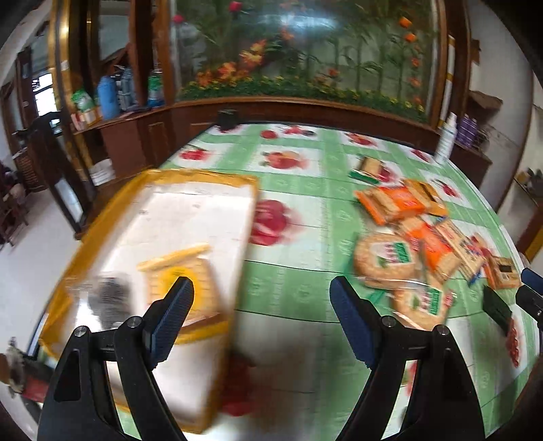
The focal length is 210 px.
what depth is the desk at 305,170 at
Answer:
roughly 37.1 centimetres
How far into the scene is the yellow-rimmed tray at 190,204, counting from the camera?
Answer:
roughly 29.1 centimetres
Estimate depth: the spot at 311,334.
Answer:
roughly 16.1 centimetres
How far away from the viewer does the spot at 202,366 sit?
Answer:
roughly 13.6 centimetres
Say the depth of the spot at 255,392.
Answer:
roughly 12.3 centimetres
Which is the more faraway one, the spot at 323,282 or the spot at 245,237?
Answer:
the spot at 245,237
